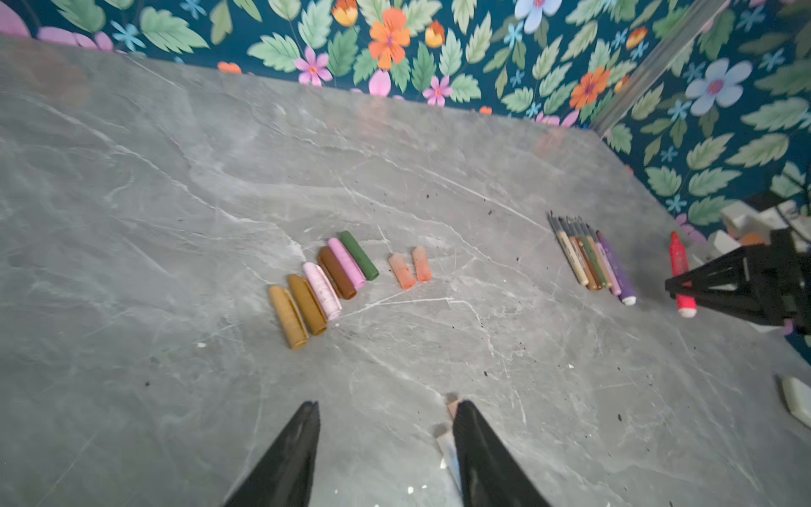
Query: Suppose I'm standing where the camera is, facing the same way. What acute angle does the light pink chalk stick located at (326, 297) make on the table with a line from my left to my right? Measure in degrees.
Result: 55 deg.
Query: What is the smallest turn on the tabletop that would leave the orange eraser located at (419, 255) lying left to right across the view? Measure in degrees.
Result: 77 deg.
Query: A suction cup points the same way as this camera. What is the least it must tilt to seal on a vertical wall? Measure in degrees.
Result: 49 deg.
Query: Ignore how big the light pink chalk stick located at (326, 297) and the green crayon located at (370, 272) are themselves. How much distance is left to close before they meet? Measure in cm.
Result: 3.5 cm.
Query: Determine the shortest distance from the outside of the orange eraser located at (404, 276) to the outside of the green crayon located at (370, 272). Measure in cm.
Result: 2.6 cm.
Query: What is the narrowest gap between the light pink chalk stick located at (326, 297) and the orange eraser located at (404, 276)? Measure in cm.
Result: 7.0 cm.
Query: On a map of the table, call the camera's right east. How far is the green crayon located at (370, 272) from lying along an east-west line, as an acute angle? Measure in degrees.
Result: 50 deg.
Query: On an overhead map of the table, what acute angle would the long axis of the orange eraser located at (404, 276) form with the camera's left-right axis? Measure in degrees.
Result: 61 deg.
